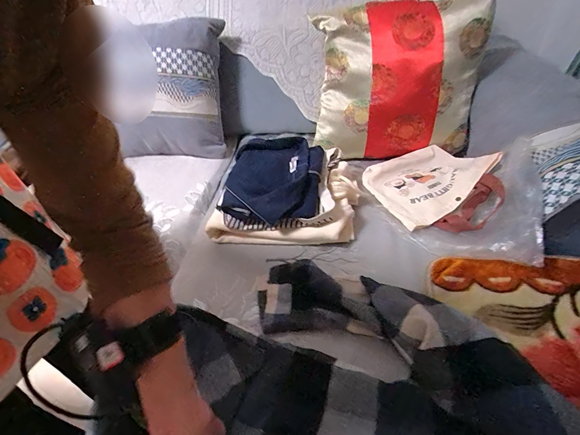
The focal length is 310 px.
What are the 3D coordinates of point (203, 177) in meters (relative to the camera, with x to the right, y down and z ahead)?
(-0.273, -0.125, 0.969)

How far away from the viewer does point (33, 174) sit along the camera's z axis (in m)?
0.278

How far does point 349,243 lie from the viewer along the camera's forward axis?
0.643m

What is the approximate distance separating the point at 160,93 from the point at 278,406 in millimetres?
863

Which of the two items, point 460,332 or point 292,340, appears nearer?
point 460,332

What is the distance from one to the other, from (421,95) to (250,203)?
1.754 ft

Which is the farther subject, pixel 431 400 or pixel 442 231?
pixel 442 231

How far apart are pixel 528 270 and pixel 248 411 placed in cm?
52.8

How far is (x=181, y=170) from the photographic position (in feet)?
3.170

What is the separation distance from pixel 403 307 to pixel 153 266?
1.141ft

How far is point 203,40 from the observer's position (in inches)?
33.64

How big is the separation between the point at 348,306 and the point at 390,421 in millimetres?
167

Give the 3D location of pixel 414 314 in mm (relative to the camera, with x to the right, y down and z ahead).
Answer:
(178, 138, 436)

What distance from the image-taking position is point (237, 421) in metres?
0.408

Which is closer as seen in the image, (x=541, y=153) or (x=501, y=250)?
(x=501, y=250)

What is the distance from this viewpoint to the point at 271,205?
0.628m

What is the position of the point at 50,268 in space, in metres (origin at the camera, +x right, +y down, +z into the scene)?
(-0.365, 0.077, 0.467)

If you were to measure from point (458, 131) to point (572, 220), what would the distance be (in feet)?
1.216

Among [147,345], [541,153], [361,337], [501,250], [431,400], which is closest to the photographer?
[147,345]

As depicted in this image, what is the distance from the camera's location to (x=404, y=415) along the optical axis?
1.274 ft

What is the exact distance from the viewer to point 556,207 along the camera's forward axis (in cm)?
52.3

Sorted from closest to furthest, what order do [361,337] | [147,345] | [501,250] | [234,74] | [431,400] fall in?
[147,345] < [431,400] < [361,337] < [501,250] < [234,74]

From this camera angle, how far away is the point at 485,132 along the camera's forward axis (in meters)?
1.022
